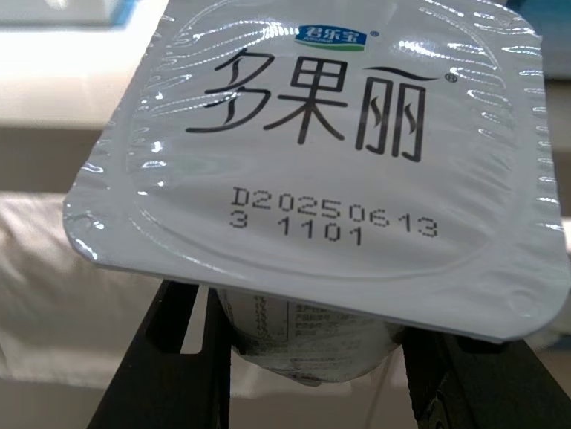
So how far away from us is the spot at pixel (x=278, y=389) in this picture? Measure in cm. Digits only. 84.0
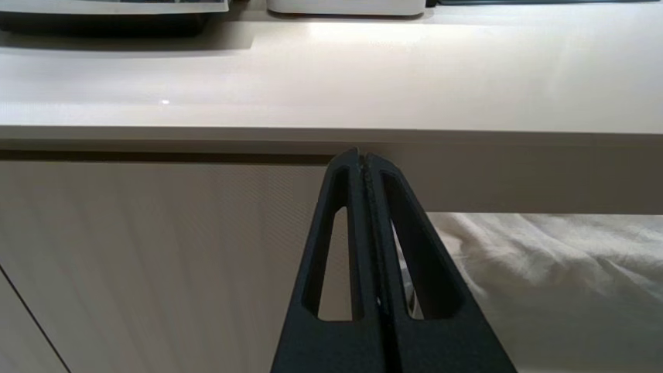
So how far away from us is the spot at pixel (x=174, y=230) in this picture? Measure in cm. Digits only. 49.4
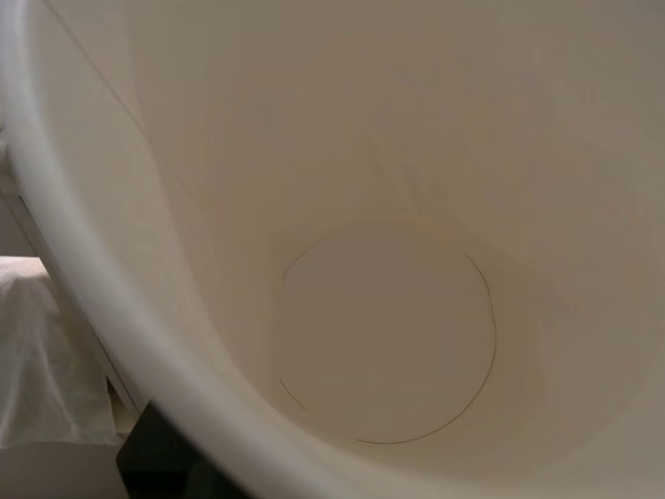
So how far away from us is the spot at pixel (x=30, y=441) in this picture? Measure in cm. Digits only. 76.2
